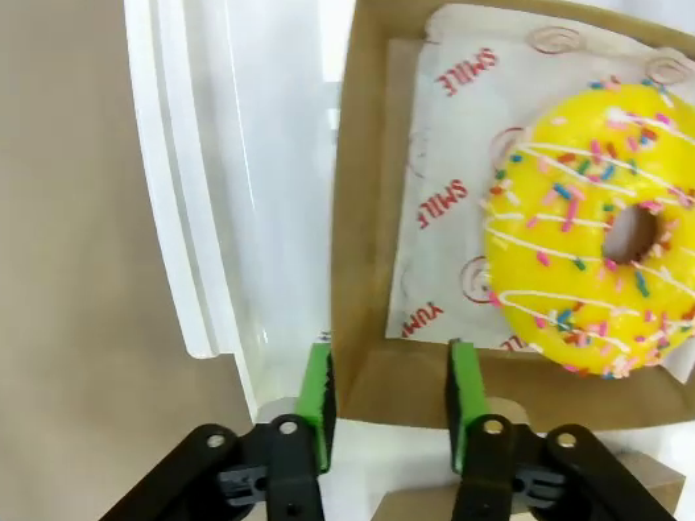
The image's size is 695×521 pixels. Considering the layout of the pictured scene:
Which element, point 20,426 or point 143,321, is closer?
point 143,321

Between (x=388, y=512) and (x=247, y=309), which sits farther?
(x=388, y=512)

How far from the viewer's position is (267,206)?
158 millimetres

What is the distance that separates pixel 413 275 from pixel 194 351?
0.261 ft

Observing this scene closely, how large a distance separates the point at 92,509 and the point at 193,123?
239mm

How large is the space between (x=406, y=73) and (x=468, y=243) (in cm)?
6.0

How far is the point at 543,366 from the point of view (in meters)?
0.165

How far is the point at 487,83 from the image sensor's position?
13.8 centimetres

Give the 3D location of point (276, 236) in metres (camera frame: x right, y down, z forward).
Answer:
(-0.024, -0.008, 0.161)

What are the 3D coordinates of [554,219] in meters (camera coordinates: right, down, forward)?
(0.058, -0.011, 0.125)

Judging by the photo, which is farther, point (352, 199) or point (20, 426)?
point (20, 426)

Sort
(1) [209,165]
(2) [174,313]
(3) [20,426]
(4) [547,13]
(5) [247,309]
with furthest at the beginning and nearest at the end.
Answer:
1. (3) [20,426]
2. (2) [174,313]
3. (5) [247,309]
4. (1) [209,165]
5. (4) [547,13]

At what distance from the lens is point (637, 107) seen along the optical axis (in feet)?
0.373

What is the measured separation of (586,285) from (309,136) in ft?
0.320

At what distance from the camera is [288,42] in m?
0.140

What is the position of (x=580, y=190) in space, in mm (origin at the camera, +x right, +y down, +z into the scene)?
(65, -19, 121)

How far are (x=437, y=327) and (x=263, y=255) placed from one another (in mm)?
67

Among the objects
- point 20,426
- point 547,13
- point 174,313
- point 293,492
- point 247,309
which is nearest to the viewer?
point 293,492

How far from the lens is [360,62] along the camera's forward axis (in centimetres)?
12.8

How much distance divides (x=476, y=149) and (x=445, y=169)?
0.012 metres

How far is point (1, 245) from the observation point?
0.180 m

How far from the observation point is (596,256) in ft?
0.412

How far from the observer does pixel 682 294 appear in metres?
0.123
